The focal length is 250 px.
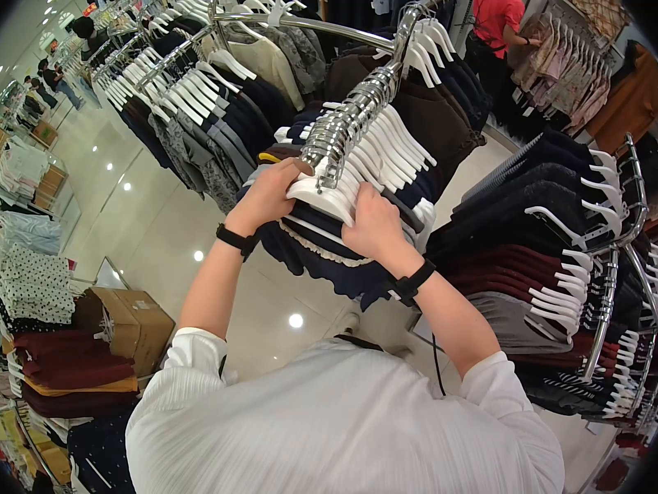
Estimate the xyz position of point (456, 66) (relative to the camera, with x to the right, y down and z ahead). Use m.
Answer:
(0.318, -0.440, 0.444)

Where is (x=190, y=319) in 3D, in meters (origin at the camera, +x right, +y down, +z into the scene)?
(-0.214, 0.113, 0.339)

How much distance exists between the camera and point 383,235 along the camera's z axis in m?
0.385

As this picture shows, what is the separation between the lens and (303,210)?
18.55 inches

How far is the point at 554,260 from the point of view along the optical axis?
1.393 feet

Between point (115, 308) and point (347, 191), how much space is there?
1440 millimetres

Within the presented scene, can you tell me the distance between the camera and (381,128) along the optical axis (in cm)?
45.4

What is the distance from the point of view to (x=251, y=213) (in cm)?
39.5

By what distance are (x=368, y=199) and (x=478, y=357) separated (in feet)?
1.013

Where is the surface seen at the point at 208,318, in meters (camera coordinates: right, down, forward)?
(-0.182, 0.109, 0.341)

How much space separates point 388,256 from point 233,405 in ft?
0.967

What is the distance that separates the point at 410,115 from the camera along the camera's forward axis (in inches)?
19.50

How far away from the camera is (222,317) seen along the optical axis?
1.203 feet

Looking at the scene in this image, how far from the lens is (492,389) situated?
239 mm

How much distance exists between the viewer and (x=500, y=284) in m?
0.465

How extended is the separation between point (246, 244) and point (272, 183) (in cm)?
11.0

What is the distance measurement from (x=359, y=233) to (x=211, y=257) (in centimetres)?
23.8

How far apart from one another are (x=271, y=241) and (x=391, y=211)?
1.134 feet
